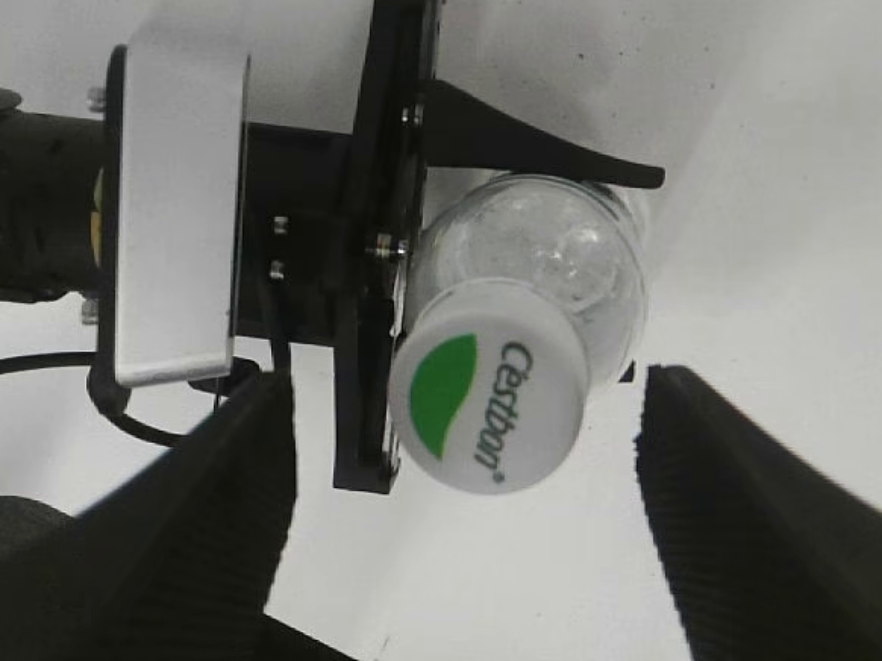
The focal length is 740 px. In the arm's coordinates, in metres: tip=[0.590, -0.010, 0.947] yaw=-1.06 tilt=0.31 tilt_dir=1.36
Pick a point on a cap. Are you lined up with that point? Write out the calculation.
Cap: pixel (488, 390)
Spot straight below the gripper: (469, 425)
Offset right in the picture ≈ 0.004 m
Offset up in the picture ≈ 0.009 m
Picture right, in the arm's axes = (cos(yaw), sin(yaw)) = (cos(-1.06), sin(-1.06)) = (0.489, -0.872)
Picture up, in the arm's axes = (-sin(yaw), cos(yaw)) = (0.872, 0.489)
Move = offset right * picture right + offset up * picture up = 0.004 * (0.489, -0.872) + 0.009 * (0.872, 0.489) = (0.010, 0.001) m
Target = tip + move = (0.590, -0.010) + (0.010, 0.001) = (0.600, -0.009) m
Distance to move = sqrt(0.010^2 + 0.001^2) = 0.010 m
Lined up (within 0.02 m)? 0.010 < 0.02, so yes
